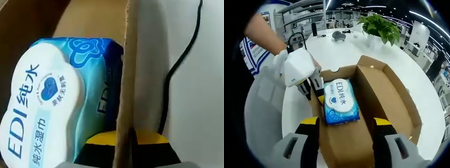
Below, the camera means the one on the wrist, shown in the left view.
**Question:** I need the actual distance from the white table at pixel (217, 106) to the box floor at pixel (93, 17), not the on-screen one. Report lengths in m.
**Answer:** 0.194 meters

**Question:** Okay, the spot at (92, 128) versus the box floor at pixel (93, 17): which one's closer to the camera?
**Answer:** the spot at (92, 128)

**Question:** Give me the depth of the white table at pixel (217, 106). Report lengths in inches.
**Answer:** 4.4 inches

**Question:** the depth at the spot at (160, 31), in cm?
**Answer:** 15.5 centimeters

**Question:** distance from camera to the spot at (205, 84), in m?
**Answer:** 0.122 meters

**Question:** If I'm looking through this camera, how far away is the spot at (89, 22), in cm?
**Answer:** 18.4 centimeters

